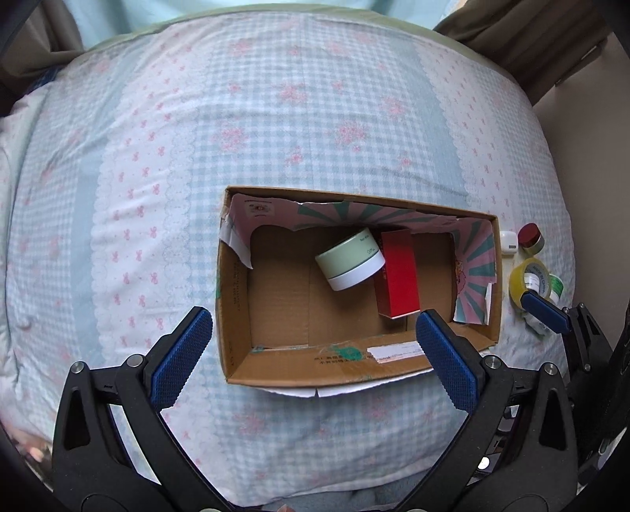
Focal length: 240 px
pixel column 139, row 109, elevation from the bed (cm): 0.0
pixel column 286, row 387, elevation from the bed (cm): 9.3
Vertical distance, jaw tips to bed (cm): 16.3
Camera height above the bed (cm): 29.6
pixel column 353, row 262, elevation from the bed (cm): 6.1
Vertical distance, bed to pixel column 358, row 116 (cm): 0.0
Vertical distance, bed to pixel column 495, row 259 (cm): 8.8
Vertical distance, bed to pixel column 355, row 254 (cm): 6.2
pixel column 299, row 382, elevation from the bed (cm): 9.4
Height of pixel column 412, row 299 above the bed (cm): 3.4
